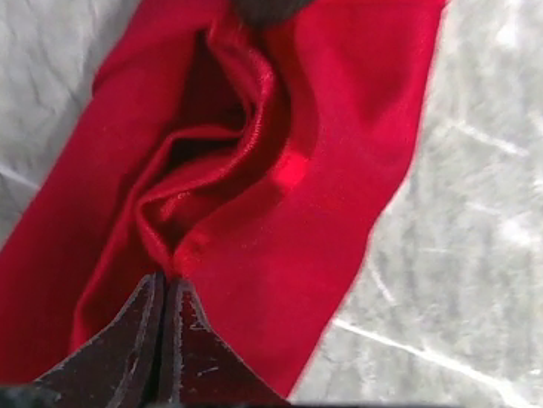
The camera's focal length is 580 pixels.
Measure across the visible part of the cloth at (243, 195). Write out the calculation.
Actual size ≈ 9.1 cm
Edge pixels: (87, 106), (360, 262)
Size in pixels = sqrt((360 - 87)^2 + (262 - 106)^2) = 314 px
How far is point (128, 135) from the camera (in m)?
0.157
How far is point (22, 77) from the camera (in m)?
0.156
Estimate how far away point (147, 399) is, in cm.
7.8
